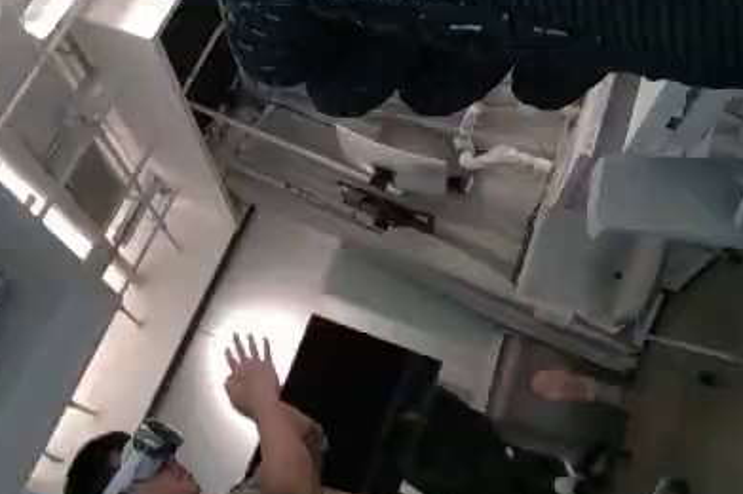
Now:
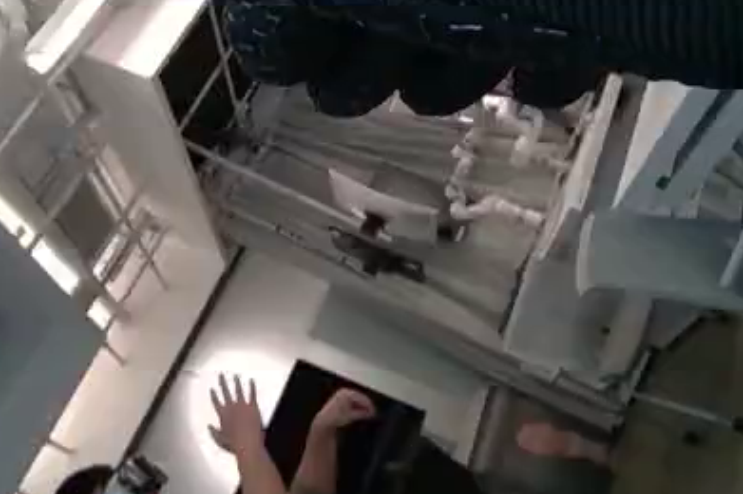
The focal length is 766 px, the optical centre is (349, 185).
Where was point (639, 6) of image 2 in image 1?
on the gripper
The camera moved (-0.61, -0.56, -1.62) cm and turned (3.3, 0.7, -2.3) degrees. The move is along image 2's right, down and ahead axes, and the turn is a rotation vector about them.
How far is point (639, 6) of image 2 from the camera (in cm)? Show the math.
In image 1: it moves with the camera, so can't triangulate
Estimated depth ≈ 6.7 cm
